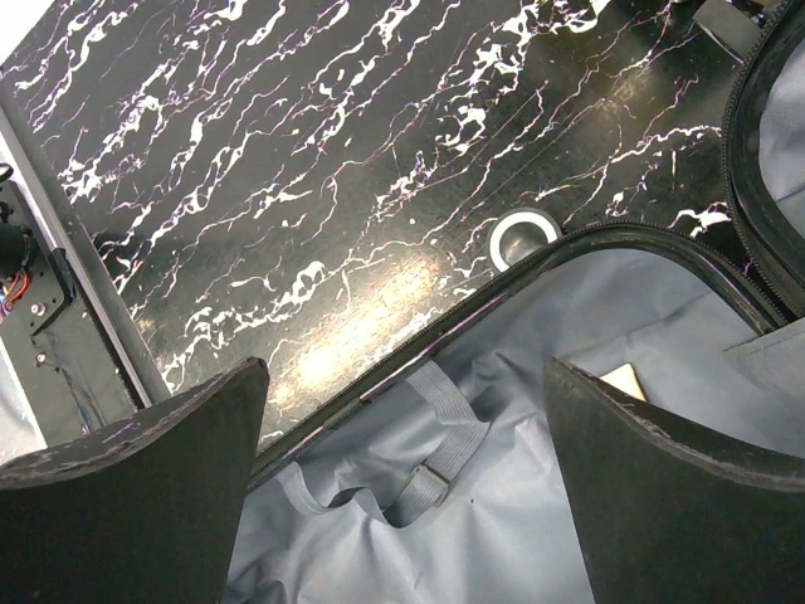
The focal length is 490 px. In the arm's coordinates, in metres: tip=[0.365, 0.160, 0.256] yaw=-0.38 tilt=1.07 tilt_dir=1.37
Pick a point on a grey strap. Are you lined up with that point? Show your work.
Grey strap: at (434, 472)
Going straight down, the gripper lands at: (499, 384)
Error right in the picture ≈ -0.048 m
Error up in the picture ≈ -0.061 m
Picture right, in the arm's axes = (cos(yaw), sin(yaw)) = (cos(-0.38), sin(-0.38)) = (0.929, -0.371)
Picture up, in the arm's axes = (-sin(yaw), cos(yaw)) = (0.371, 0.929)
Move = error right · picture right + error up · picture up = -0.048 · (0.929, -0.371) + (-0.061) · (0.371, 0.929) = (-0.067, -0.039) m
Target = tip + move = (0.365, 0.160) + (-0.067, -0.039) = (0.298, 0.121) m
Length of the move = √((-0.067)² + (-0.039)²) = 0.078 m
Lined up (within 0.02 m)? 0.078 ≥ 0.02, so no
